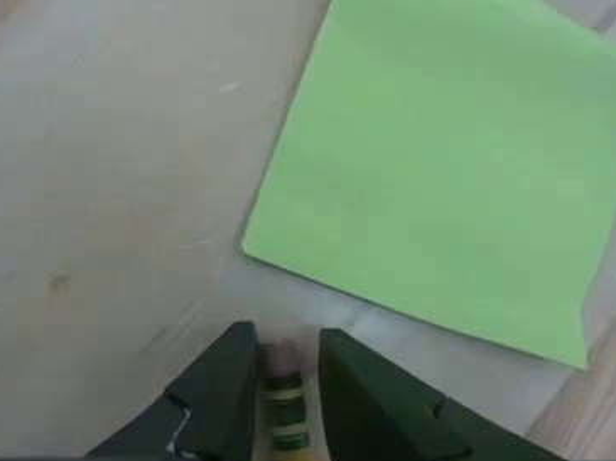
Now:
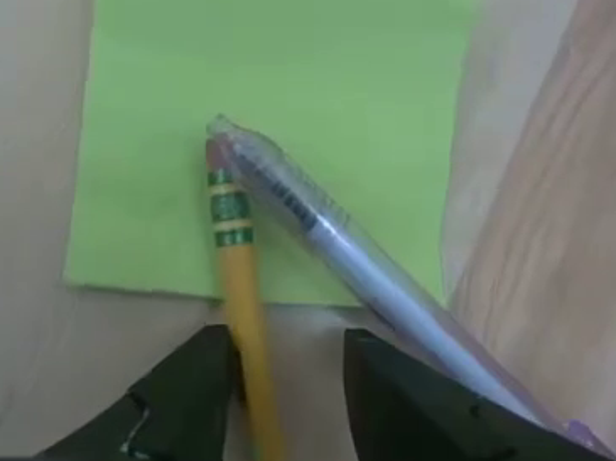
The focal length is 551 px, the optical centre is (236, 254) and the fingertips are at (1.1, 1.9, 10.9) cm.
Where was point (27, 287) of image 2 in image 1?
[205, 242]
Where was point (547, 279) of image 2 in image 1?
out of view
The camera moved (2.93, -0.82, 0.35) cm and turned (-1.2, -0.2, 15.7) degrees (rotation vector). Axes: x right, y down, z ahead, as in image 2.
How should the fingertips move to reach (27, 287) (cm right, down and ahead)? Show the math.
In image 1: (205, 242)
Lens distortion: small
With the camera's turn undone = (205, 242) rotated by (1.2, 0.2, -15.7) degrees = (203, 239)
Shift in x = 203 − 27 = 176 px
Pixels from centre = 203 − 236 = -33 px
Depth = (focal length × move right − pixels from centre × move ahead) / shift = (551 × 2.93 − (-33) × 0.35) / 176 = (1614.43 − (-11.55)) / 176 = 1625.98 / 176 = 9.2 cm
Right of the camera = (x − centre x) × depth / focal length = (27 − 236) × 9.2 / 551 = -3.5 cm
Down from the camera = (y − centre y) × depth / focal length = (287 − 254) × 9.2 / 551 = 0.6 cm
Offset = (right, down, depth) − fingertips = (-3.5, 0.6, 9.2) − (1.1, 1.9, 10.9) = (-4.6, -1.3, -1.7) cm
If I closed now, would that point be between the fingertips? maybe
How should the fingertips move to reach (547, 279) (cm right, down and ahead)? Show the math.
In image 1: out of view, so can't triangulate
Depth by eye ≈ 10.2 cm
Right of the camera = (x − centre x) × depth / focal length = (547 − 236) × 10.2 / 551 = 5.8 cm
Down from the camera = (y − centre y) × depth / focal length = (279 − 254) × 10.2 / 551 = 0.5 cm
Offset = (right, down, depth) − fingertips = (5.8, 0.5, 10.2) − (1.1, 1.9, 10.9) = (4.7, -1.4, -0.7) cm
If I closed now, would that point be between the fingertips? maybe
